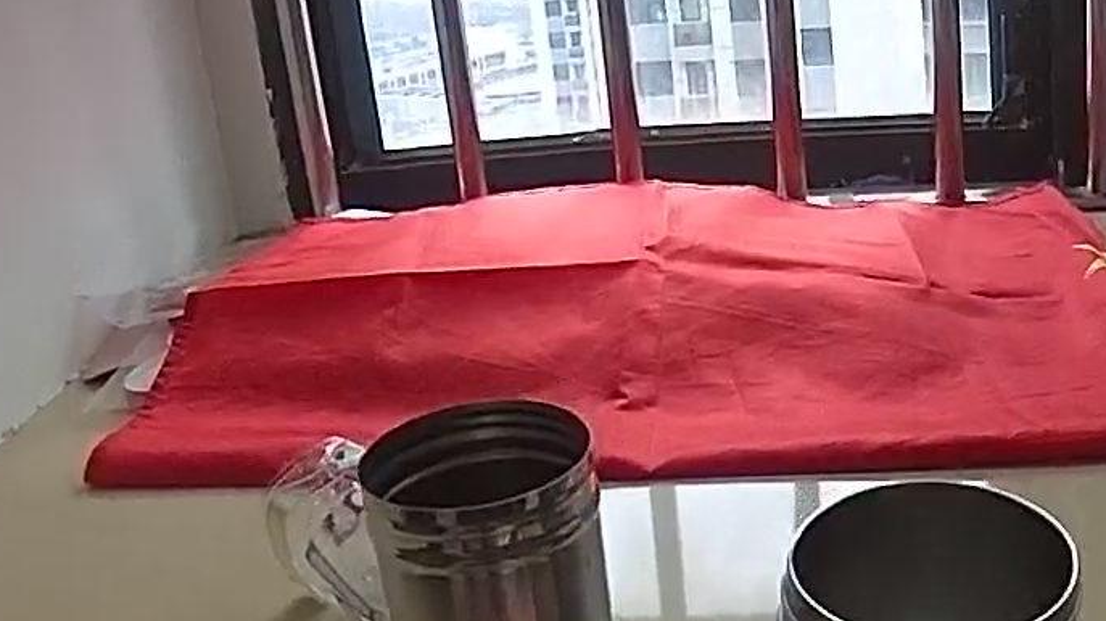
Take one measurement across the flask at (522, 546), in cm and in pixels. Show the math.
Real span: about 6.0 cm
Opposite edges: (382, 574), (602, 531)
Apparent span = sqrt((602 - 382)^2 + (574 - 531)^2) = 224 px
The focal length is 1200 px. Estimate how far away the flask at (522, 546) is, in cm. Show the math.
Distance = focal length * real span / apparent span = 1200 * 6.0 / 224 = 32.1 cm
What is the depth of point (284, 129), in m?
1.081
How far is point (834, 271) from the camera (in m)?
0.742
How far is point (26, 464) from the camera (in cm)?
71.2
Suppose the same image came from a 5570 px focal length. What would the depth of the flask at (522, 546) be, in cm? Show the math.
Distance = focal length * real span / apparent span = 5570 * 6.0 / 224 = 149.2 cm
